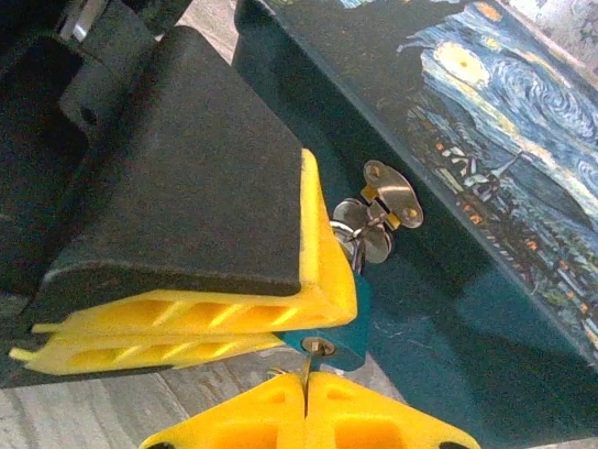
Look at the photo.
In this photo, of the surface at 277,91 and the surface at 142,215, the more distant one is the surface at 277,91.
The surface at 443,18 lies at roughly 163 mm from the camera.
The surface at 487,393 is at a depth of 119 mm.
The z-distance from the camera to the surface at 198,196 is 57 mm.
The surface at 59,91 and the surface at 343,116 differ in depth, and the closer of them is the surface at 59,91.
